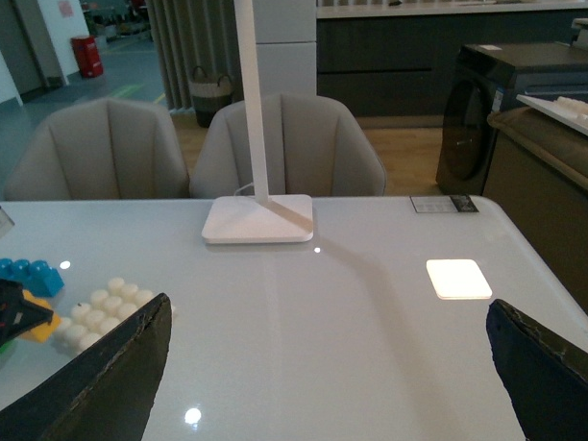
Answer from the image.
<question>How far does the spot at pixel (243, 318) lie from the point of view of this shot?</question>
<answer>Approximately 58.9 cm</answer>
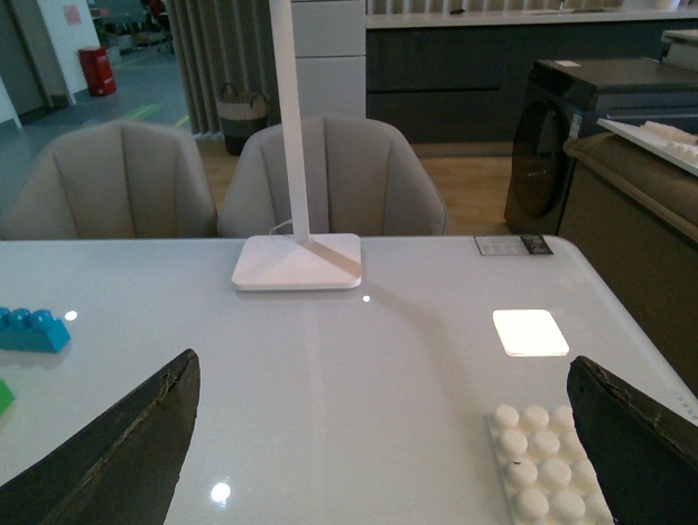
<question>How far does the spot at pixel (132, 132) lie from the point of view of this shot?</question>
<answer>Approximately 104.1 cm</answer>
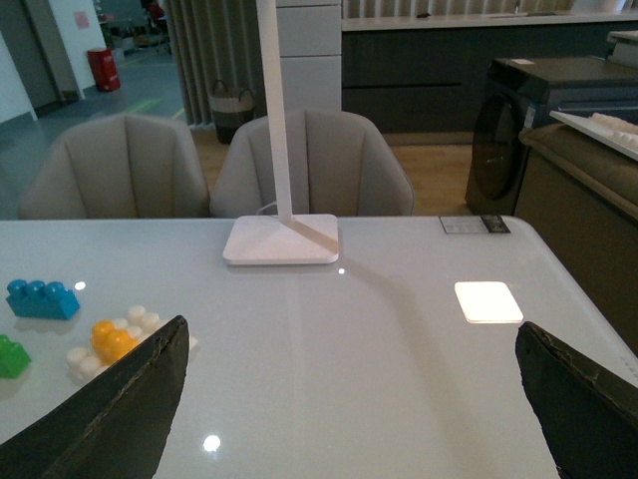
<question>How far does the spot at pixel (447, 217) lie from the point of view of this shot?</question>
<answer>Approximately 89.2 cm</answer>
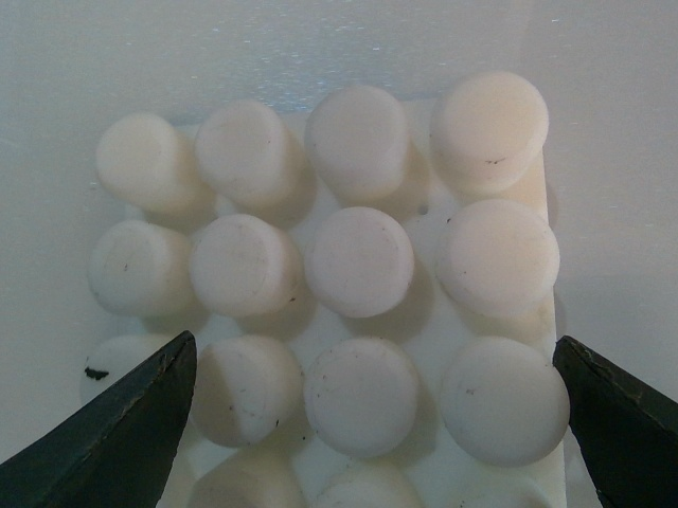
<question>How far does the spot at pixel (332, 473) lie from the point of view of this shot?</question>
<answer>Approximately 10.3 cm</answer>
